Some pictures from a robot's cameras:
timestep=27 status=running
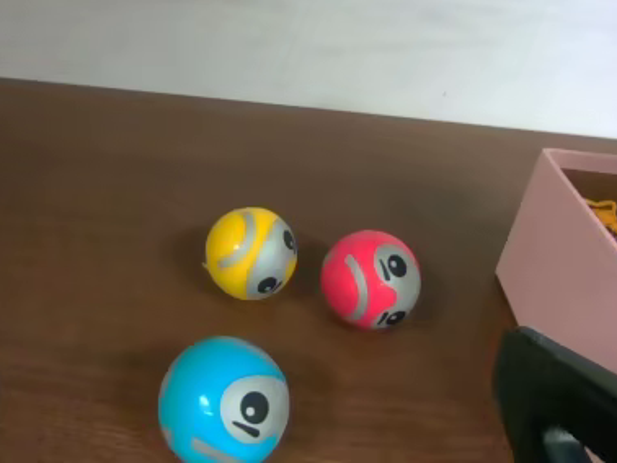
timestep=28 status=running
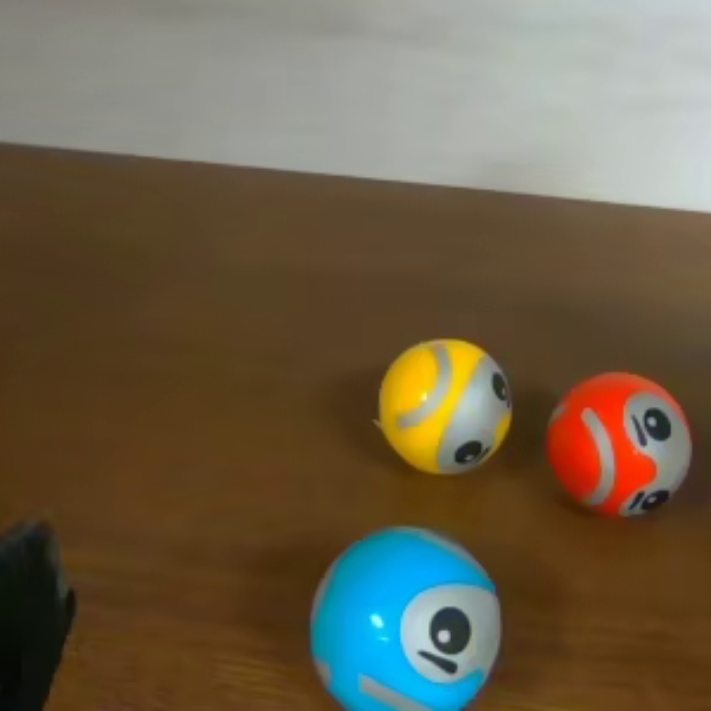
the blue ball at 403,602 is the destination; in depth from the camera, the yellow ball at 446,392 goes closer
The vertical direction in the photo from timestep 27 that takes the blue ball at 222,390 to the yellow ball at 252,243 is up.
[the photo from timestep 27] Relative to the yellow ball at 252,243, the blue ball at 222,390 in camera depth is closer.
